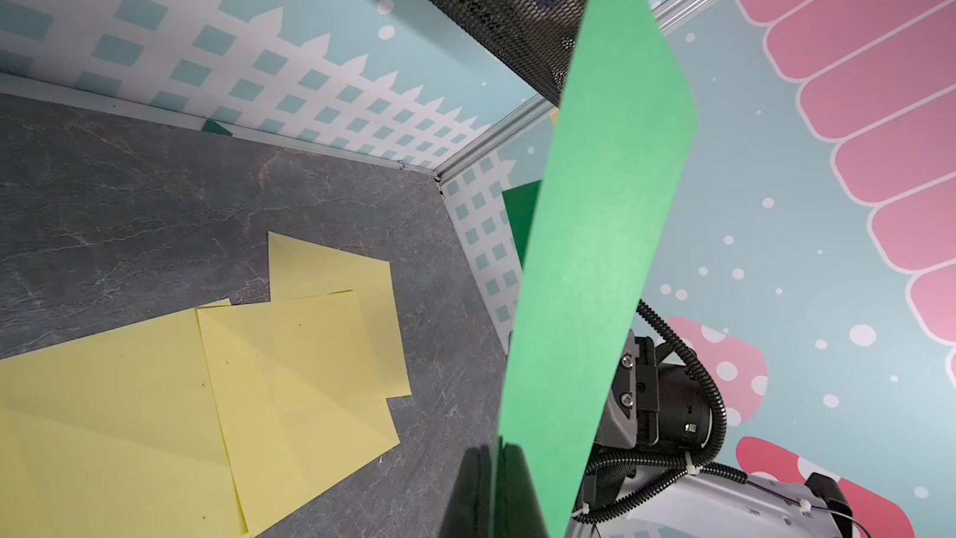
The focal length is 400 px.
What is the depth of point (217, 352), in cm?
36.6
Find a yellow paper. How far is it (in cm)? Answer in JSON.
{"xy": [299, 393], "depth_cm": 41.3}
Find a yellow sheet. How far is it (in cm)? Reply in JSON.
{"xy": [110, 398], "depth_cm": 29.3}
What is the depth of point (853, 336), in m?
0.613
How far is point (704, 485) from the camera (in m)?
0.360
